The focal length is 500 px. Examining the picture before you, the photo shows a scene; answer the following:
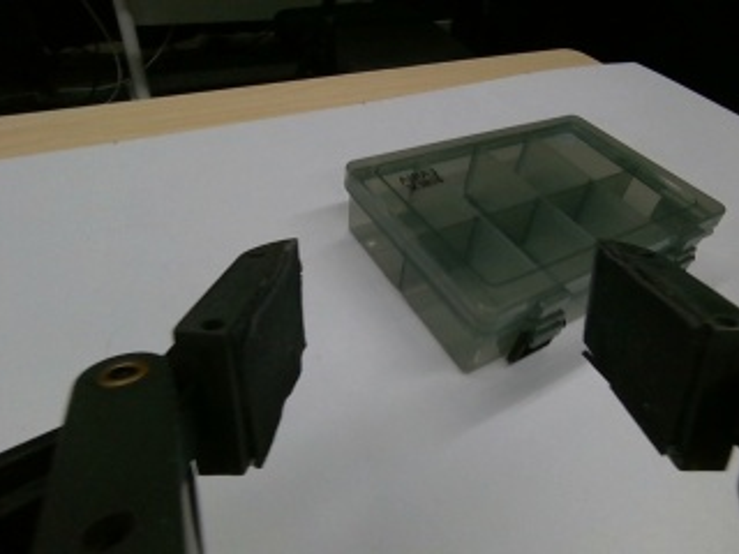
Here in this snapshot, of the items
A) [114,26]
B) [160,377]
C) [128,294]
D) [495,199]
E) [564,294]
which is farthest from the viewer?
[114,26]

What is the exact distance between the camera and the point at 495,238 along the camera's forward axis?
26.6cm

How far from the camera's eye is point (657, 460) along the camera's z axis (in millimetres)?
223

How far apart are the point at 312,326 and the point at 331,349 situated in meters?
0.018

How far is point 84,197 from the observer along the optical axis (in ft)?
1.062

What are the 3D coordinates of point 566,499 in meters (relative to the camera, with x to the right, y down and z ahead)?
(0.085, 0.096, 0.208)

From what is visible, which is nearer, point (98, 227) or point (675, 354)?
point (675, 354)

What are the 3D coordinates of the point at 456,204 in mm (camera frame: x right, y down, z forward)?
(49, -41, 280)

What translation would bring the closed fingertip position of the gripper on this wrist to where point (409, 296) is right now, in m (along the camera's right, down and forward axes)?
(0.002, 0.009, 0.165)

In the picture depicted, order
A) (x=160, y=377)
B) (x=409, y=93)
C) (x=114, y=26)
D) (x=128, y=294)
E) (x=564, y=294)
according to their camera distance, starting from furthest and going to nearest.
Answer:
(x=114, y=26)
(x=409, y=93)
(x=128, y=294)
(x=564, y=294)
(x=160, y=377)

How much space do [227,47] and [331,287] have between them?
6.527 feet

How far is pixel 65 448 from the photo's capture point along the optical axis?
0.061m

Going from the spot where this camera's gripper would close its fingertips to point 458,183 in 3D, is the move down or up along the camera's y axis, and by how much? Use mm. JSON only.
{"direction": "up", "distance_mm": 66}

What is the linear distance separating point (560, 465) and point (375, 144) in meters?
0.274

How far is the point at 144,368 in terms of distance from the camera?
2.94 inches

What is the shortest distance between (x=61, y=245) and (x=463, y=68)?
0.460m

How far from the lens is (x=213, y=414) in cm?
7.8

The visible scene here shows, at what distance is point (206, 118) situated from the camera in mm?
440

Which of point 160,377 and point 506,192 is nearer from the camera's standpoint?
point 160,377

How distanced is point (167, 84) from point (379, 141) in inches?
62.28

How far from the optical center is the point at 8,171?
1.097 feet

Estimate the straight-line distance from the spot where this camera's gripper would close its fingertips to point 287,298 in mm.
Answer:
38

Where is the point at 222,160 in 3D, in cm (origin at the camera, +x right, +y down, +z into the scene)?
(-10.2, -8.2, 36.4)

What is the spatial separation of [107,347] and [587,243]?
25.1 centimetres

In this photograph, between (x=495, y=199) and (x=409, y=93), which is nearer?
(x=495, y=199)

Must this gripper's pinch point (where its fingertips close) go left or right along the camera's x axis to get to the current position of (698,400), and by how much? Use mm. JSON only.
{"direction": "right", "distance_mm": 29}

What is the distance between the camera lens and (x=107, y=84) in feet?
5.432
